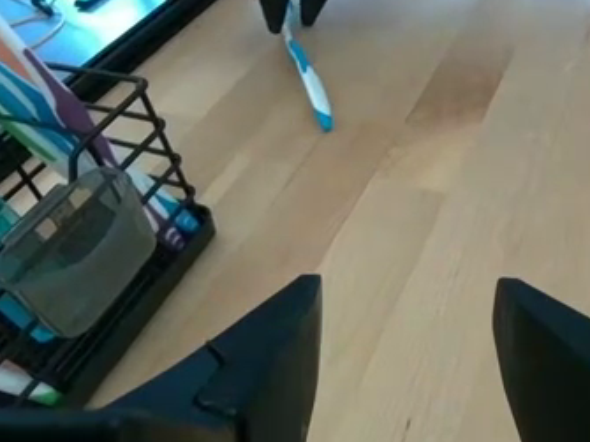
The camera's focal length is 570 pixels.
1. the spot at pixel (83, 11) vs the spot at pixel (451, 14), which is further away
spot at pixel (83, 11)
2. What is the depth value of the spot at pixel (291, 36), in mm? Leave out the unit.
452
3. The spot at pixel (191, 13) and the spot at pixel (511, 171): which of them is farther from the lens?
spot at pixel (191, 13)
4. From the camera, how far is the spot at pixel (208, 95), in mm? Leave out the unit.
435
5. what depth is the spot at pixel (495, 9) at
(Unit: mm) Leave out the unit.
445
